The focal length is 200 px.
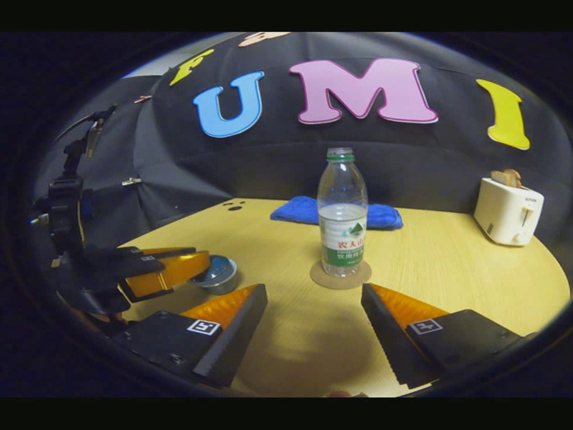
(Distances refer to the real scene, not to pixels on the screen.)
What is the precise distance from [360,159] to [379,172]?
79 mm

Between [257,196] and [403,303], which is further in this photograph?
[257,196]

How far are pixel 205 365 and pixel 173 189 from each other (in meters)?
0.964

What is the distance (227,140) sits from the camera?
0.748m

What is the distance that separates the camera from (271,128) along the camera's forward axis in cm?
66.8

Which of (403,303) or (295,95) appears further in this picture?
(295,95)

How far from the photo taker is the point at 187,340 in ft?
0.201

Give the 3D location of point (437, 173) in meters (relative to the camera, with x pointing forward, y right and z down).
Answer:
(0.482, 0.475, -0.169)

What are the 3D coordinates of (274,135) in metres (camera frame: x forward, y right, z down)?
(0.679, -0.051, -0.335)

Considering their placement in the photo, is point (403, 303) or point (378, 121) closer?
point (403, 303)

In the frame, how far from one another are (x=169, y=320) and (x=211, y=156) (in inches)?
33.09

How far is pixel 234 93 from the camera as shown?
65.0 cm

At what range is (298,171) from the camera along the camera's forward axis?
2.330 feet

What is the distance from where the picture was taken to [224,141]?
0.753m

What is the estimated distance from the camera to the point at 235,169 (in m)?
0.806

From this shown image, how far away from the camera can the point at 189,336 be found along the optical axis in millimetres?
65

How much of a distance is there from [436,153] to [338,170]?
1.644ft
